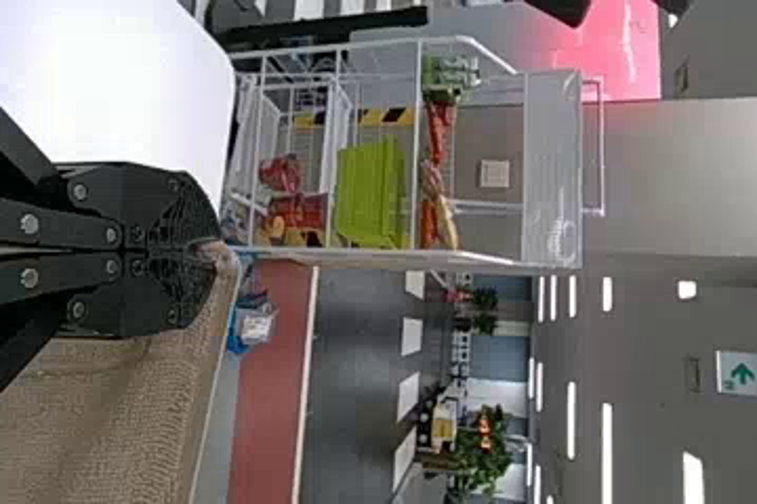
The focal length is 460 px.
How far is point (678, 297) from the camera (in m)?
3.736
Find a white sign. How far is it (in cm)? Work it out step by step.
Position in the image: (743, 368)
Edges: (742, 394), (745, 354)
Span in pixels = √((745 - 742)² + (394 - 354)²) = 40 px
Real span ≈ 21.6 cm
Depth = focal length × real span / span in pixels = 460 × 21.6 / 40 = 248.4 cm
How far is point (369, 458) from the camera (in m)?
4.799
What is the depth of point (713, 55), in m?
3.317
